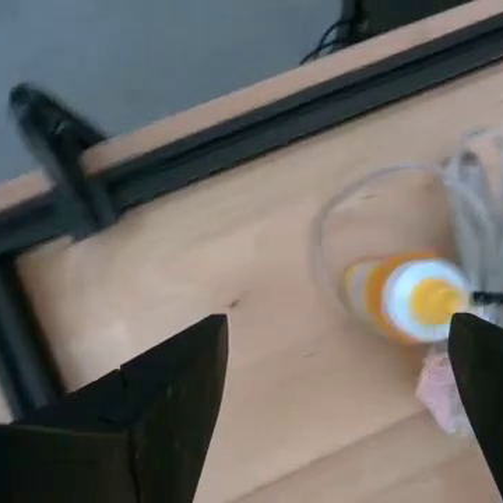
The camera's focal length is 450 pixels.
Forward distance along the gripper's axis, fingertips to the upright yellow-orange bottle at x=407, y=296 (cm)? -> 4.8 centimetres
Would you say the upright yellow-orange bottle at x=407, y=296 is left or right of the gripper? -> right
